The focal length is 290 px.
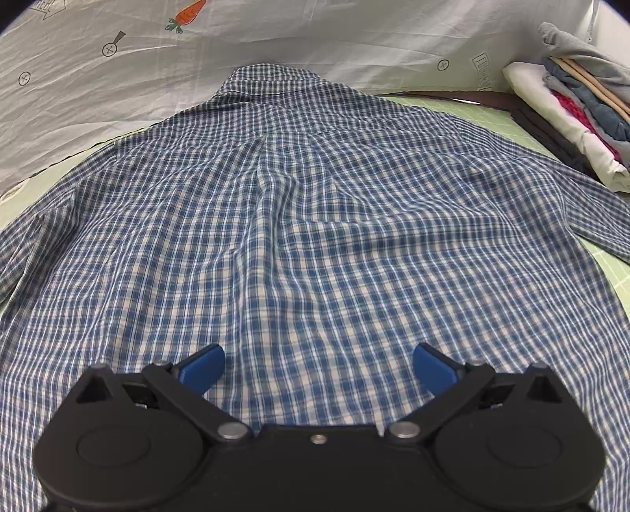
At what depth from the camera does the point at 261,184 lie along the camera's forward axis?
0.747 feet

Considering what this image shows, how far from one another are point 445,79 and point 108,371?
2.013 ft

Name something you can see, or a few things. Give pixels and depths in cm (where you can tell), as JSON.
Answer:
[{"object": "carrot", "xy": [188, 13]}, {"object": "blue checked shirt", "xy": [315, 220], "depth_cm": 21.2}, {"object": "pale printed cloth", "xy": [315, 35], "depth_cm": 35.2}]

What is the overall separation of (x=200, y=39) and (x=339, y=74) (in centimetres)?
23.6

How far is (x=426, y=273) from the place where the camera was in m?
0.195

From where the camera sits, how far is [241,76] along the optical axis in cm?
35.5

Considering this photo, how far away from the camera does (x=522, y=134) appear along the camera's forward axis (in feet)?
1.404

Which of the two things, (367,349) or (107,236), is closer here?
(367,349)

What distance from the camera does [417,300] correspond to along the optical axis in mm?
182

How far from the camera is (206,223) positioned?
20.8 cm

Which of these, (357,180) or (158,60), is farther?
(158,60)

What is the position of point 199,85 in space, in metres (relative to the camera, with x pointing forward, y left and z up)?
(0.372, 0.198, 0.300)

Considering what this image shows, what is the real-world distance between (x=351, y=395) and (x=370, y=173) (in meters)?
0.192

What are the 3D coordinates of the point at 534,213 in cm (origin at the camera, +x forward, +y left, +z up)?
(20.9, -18.8, 5.3)

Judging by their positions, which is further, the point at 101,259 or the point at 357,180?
the point at 357,180

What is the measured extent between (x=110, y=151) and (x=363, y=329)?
13.94 inches

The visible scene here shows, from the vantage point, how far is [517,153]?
0.322 metres

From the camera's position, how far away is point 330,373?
0.151 meters
